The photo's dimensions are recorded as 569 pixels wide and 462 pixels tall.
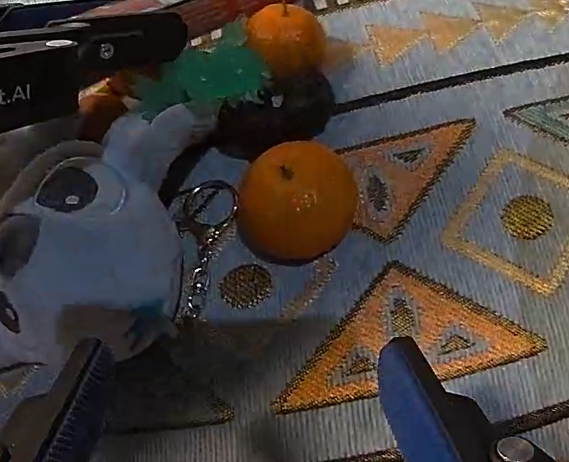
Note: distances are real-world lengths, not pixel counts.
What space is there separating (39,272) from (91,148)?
43 mm

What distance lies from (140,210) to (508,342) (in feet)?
0.39

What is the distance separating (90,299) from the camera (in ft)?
0.46

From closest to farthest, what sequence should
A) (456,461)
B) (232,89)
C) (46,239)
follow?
(456,461), (46,239), (232,89)

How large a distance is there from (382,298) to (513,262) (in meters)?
0.04

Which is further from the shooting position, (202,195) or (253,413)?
(202,195)

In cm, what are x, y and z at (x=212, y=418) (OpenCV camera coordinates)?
(-2.2, 6.0, 15.7)

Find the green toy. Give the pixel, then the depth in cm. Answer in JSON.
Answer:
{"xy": [220, 78], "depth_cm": 18.0}

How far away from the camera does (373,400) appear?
0.15 metres

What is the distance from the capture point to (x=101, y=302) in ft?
0.46

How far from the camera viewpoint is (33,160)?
0.491ft

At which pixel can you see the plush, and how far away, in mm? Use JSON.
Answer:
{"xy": [77, 250], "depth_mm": 137}

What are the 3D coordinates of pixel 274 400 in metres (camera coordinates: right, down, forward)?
(-0.002, 0.053, 0.156)

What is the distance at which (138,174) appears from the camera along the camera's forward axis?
0.506 feet

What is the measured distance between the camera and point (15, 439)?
76 mm

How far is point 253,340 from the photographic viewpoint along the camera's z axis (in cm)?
16.6

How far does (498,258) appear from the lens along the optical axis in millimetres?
159

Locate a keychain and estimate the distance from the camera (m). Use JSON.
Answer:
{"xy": [203, 241], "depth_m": 0.186}

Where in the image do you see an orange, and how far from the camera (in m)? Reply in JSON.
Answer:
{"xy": [297, 199], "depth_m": 0.152}

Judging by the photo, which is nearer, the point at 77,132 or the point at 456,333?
the point at 456,333

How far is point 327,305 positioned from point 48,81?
0.355 feet
